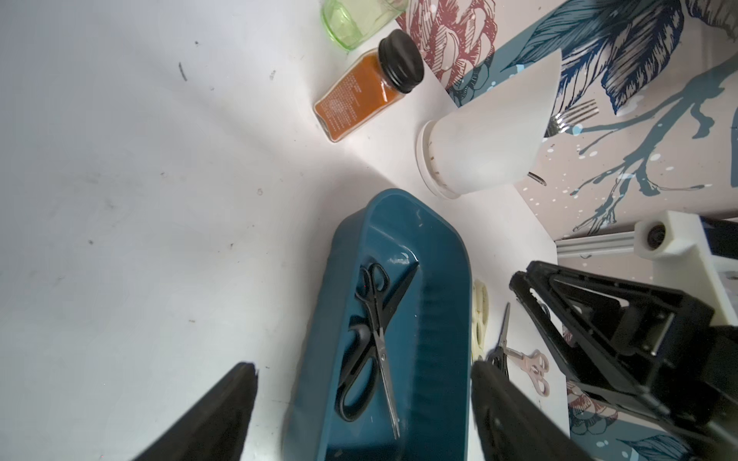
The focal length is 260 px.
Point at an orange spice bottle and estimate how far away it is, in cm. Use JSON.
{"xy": [383, 75], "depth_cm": 21.0}
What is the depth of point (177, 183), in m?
0.180
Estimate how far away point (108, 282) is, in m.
0.149
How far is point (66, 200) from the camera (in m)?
0.144
